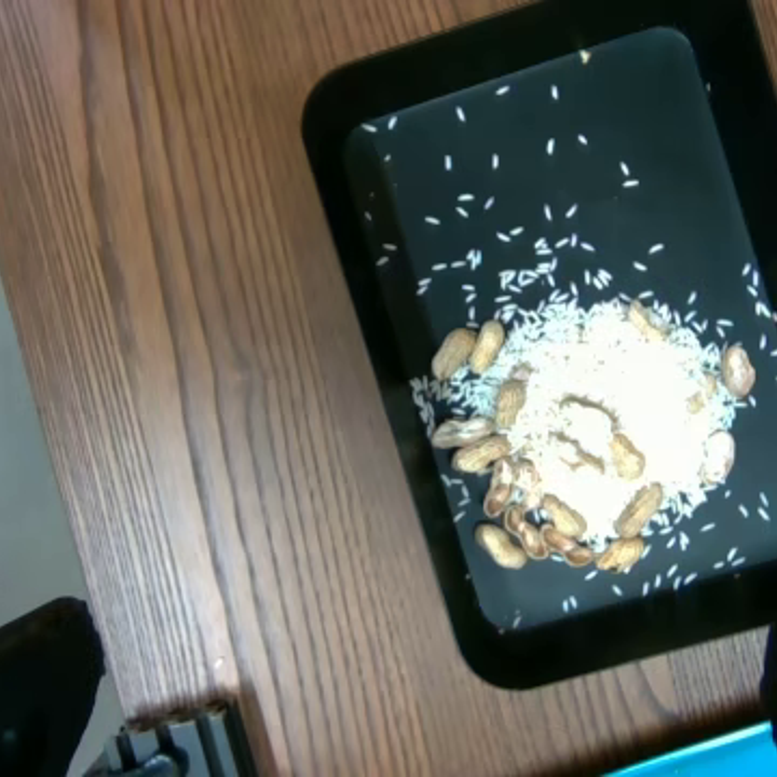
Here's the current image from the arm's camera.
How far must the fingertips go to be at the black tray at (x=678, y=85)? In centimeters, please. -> Something like 30.2 centimetres.
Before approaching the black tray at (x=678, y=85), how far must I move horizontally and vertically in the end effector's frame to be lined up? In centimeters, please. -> Go 11.1 centimetres to the right and 5.7 centimetres up.
